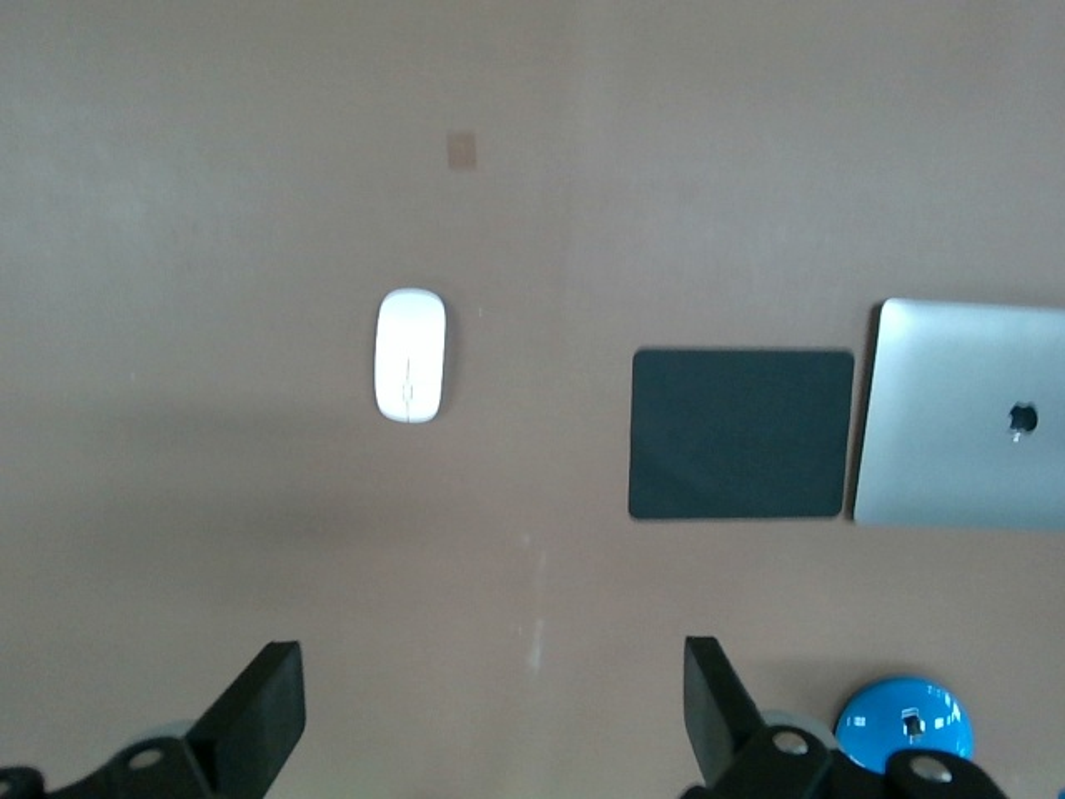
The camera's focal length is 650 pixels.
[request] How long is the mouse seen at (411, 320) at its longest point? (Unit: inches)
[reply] Best guess, 4.6 inches.
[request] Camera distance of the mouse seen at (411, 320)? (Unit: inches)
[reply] Looks like 21.9 inches.
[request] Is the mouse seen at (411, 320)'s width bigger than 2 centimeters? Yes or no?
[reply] Yes.
